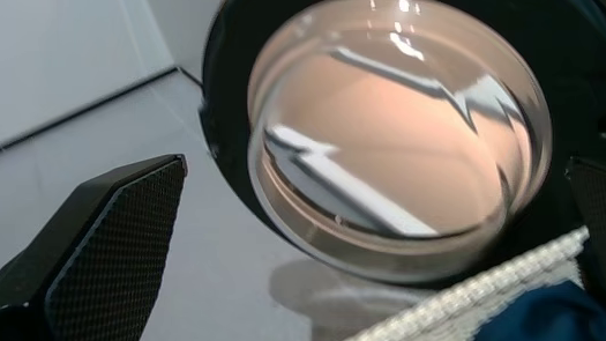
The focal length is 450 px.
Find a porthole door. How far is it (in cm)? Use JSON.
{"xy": [395, 127], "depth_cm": 39.4}
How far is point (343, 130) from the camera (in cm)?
41.1
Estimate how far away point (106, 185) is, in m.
0.082
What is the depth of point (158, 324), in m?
0.856
